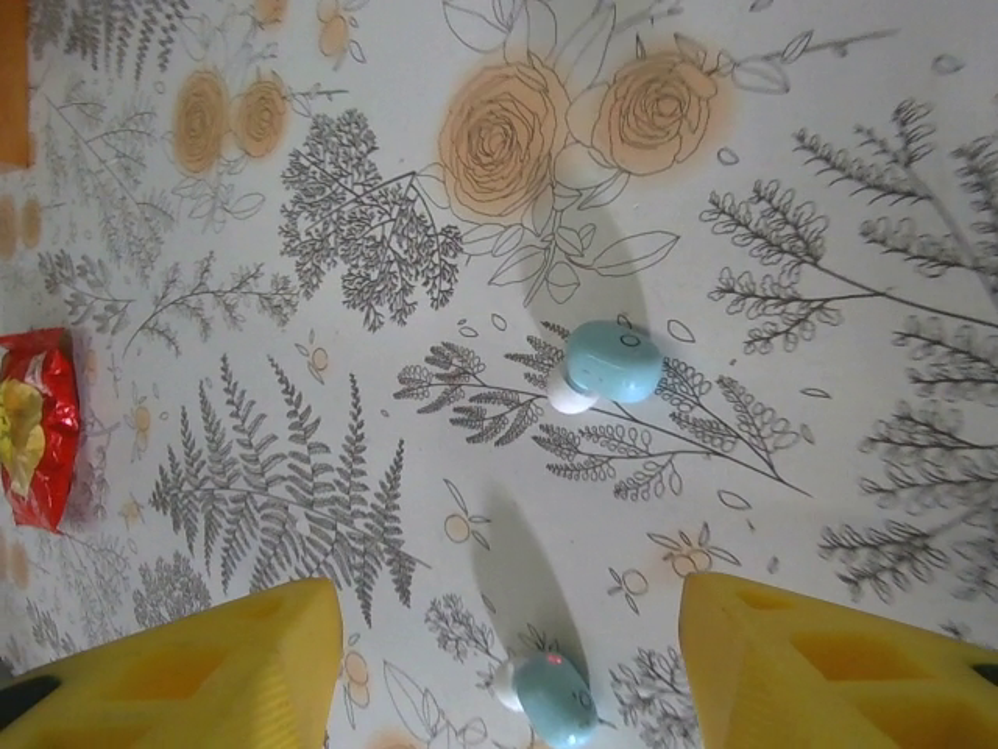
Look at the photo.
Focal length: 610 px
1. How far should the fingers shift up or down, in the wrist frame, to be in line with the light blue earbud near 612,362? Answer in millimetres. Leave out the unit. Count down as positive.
-21
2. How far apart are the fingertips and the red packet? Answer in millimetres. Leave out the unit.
308
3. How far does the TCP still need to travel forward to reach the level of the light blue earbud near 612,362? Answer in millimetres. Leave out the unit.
45
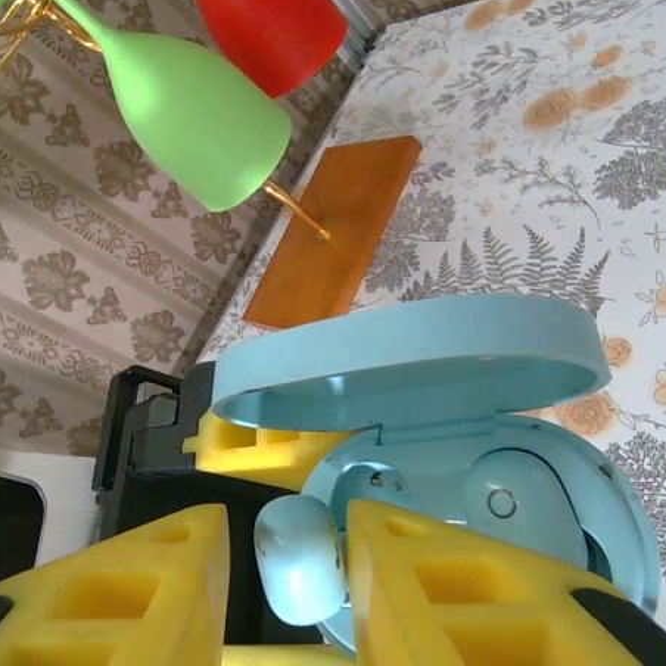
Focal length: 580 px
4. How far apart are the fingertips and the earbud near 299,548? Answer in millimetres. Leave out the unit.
5
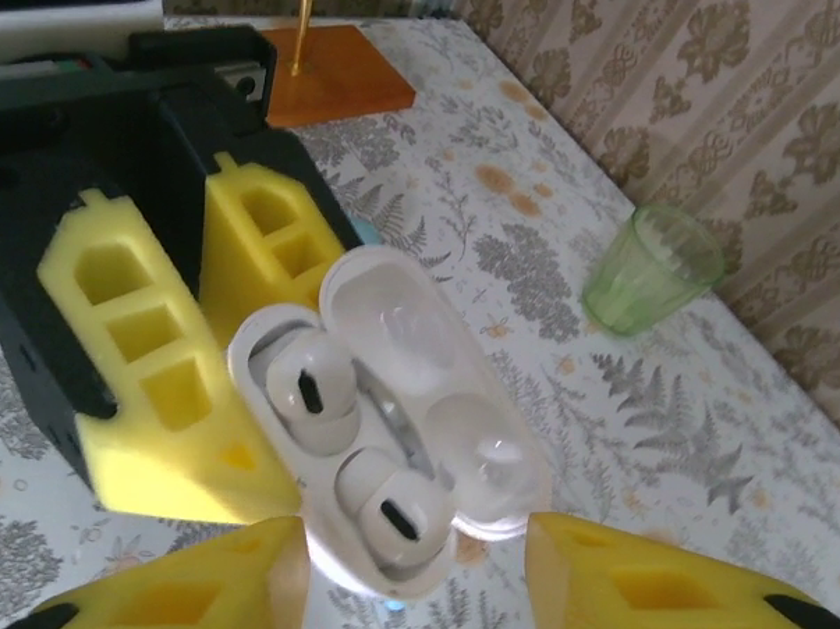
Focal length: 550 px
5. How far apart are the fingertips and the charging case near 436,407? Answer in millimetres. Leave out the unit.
23
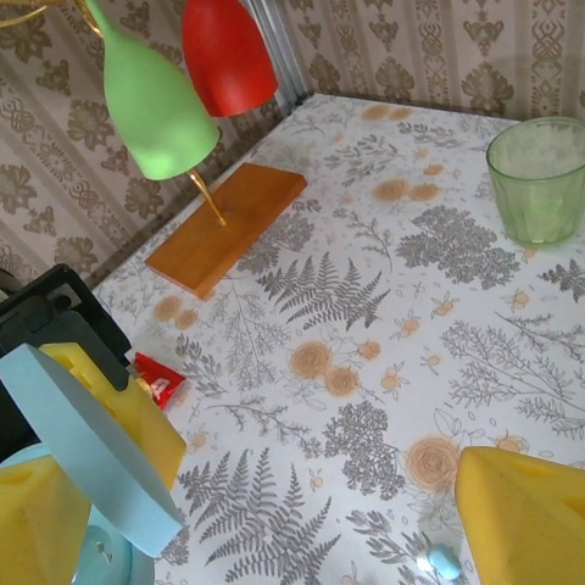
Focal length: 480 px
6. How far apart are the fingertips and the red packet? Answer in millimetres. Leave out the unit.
419
